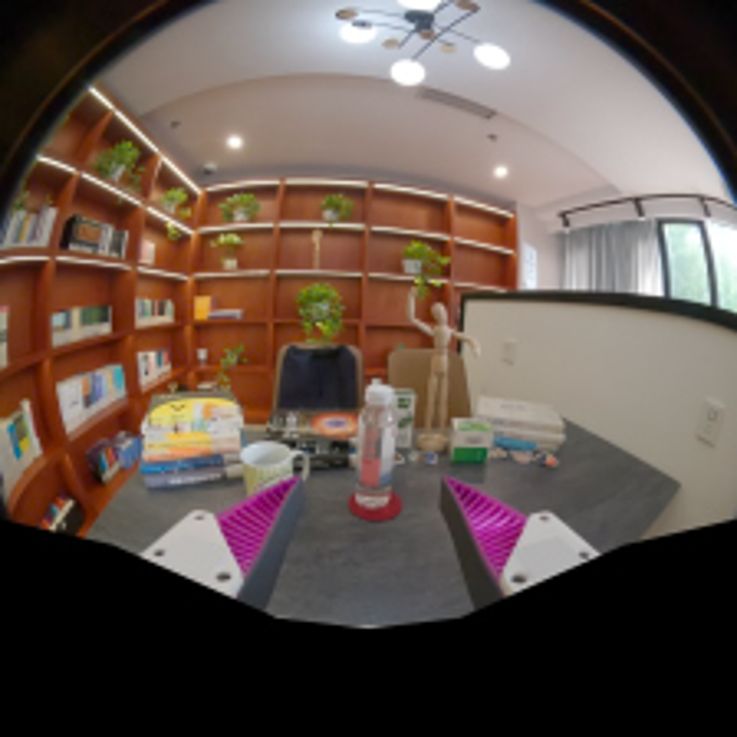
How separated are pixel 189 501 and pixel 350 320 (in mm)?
2314

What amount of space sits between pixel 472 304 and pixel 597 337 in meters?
0.827

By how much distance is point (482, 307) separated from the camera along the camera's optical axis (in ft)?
4.465

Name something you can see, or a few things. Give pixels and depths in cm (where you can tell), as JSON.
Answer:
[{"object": "white cup", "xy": [271, 472], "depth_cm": 36.2}, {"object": "white partition", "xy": [626, 370]}, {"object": "clear bottle-like vessel", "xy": [376, 442]}, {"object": "dark chair", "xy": [320, 380], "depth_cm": 116.1}, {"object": "dark grey table", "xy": [370, 567], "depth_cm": 29.7}]

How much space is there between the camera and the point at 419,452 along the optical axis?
621 millimetres

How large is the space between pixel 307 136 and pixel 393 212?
1.142 metres

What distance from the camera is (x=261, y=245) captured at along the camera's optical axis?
2354 mm

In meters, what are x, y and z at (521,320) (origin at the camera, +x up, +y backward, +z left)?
(0.190, -1.061, -0.624)

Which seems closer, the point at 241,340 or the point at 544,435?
the point at 544,435

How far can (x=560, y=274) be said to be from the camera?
106.54 inches

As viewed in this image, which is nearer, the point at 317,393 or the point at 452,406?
the point at 317,393

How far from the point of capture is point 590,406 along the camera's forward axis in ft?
2.300

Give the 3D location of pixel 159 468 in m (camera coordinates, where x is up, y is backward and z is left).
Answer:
(-0.184, -0.387, 0.381)

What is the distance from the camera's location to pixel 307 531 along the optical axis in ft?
1.172

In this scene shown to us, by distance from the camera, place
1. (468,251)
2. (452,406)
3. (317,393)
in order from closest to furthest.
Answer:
(317,393)
(452,406)
(468,251)

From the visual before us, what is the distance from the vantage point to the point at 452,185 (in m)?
2.401

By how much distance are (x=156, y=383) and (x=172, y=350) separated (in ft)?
2.235

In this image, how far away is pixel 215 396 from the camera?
0.576m
